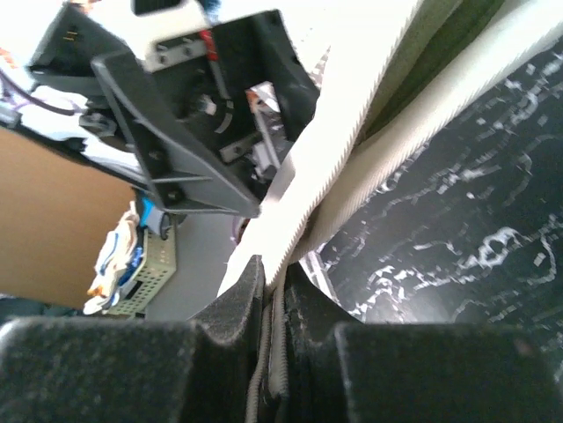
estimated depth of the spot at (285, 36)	10.2 in
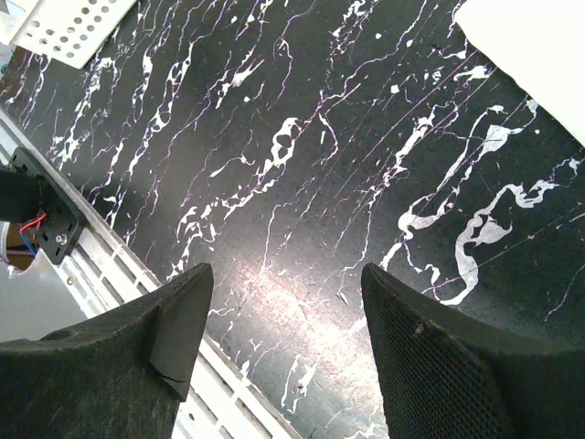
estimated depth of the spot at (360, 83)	11.1 in
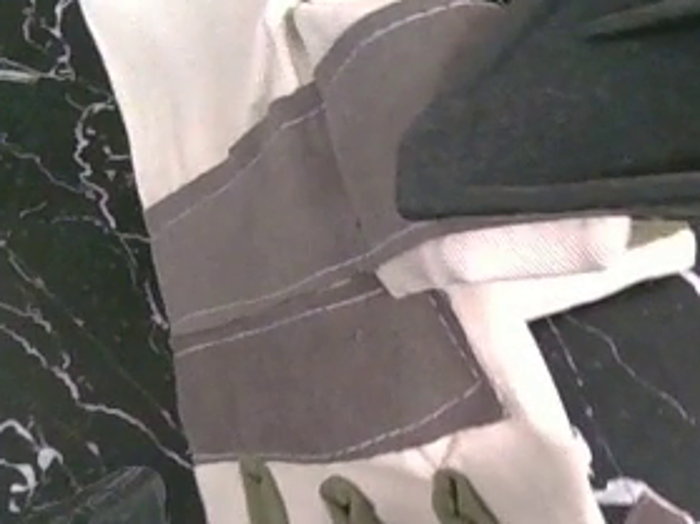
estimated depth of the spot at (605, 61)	5.0 in
